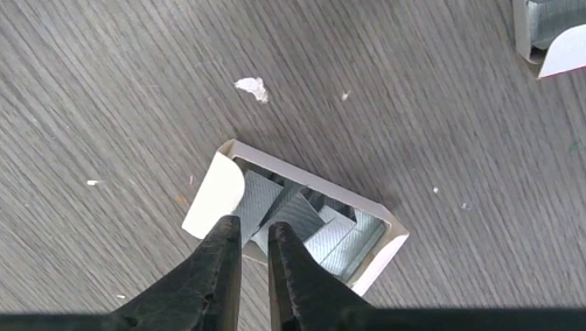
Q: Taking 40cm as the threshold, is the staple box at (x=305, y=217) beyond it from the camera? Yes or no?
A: no
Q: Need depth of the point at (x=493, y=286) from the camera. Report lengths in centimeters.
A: roughly 18.5cm
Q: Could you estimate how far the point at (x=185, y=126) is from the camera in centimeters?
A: roughly 15.4cm
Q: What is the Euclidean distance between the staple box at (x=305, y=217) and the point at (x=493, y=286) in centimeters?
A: roughly 7.8cm
